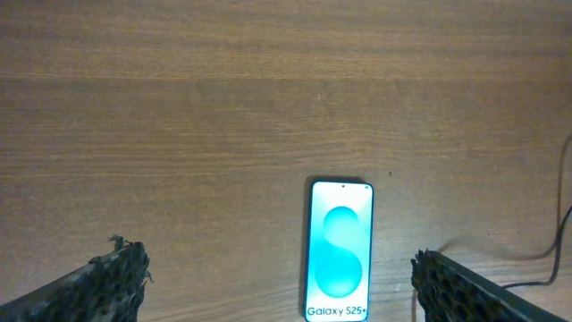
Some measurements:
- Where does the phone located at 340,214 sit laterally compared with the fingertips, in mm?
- It comes to 62 mm to the right.
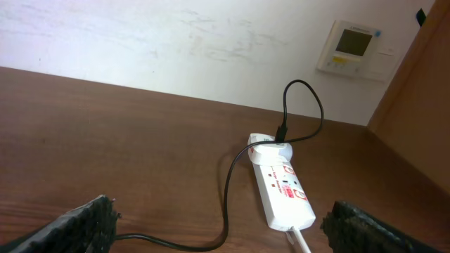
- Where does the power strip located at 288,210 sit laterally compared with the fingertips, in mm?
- It comes to 86 mm to the right.
